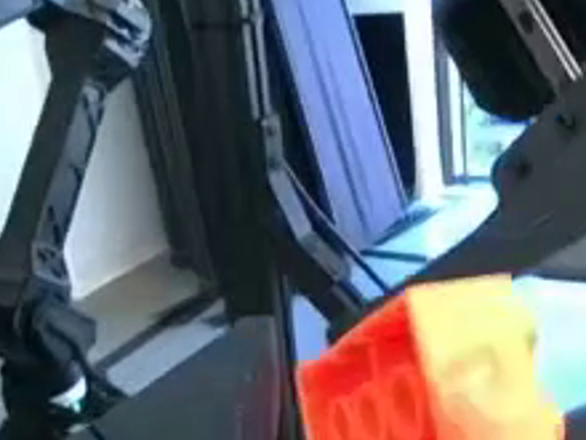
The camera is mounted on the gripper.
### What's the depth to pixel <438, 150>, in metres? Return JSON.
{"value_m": 3.59}

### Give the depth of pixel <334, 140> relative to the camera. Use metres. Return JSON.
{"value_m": 3.12}

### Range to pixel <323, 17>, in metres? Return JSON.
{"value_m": 3.10}

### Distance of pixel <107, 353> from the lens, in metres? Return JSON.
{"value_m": 2.76}

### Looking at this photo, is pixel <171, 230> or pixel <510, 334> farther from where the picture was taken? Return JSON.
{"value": "pixel <171, 230>"}

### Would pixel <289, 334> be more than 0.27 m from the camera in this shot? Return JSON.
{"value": true}

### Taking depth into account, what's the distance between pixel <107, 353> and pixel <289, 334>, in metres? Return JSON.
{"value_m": 2.29}

